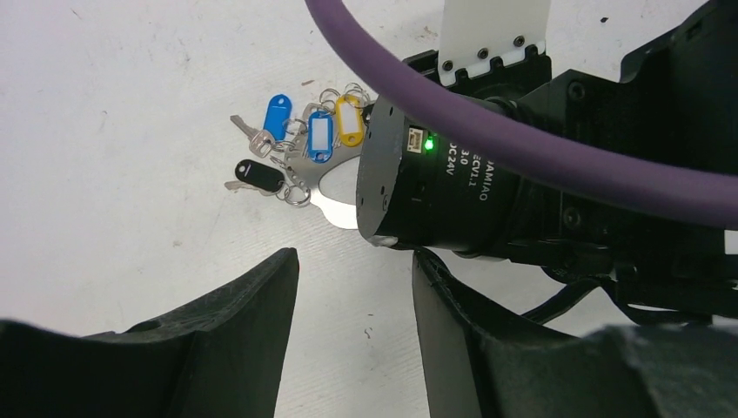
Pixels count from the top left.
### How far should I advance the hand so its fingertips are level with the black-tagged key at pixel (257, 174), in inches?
Estimated 6.5 in.

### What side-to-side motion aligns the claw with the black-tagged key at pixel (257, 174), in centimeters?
Something like 9.8 cm left.

